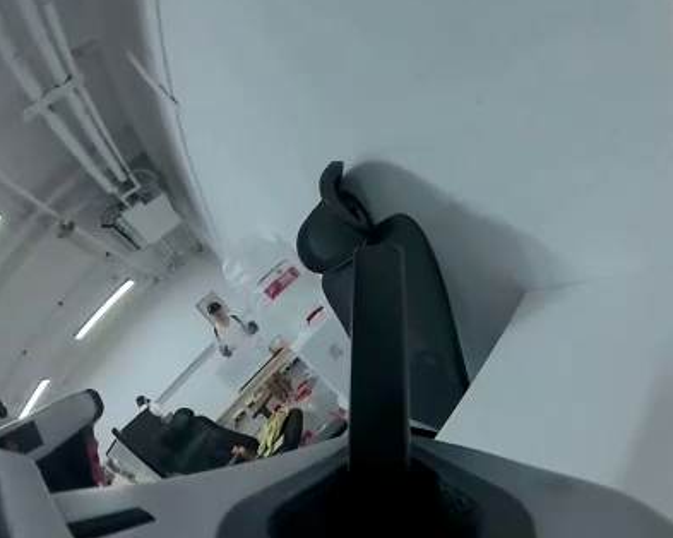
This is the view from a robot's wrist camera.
Pixel 569,290 or pixel 500,298, farther from camera?
Answer:
pixel 500,298
Work out how far pixel 187,297 is from the camera's viewpoint. Measure in feet.
Answer:
16.7
Ranking pixel 283,310 and pixel 173,346 by distance from the camera, which comes out farther?
Answer:
pixel 173,346
I need to know: is pixel 322,333 over 2.7 ft from the camera? Yes or no?
Answer:
yes
Let me know the depth of pixel 295,252. Measure in feet.
Answer:
4.1
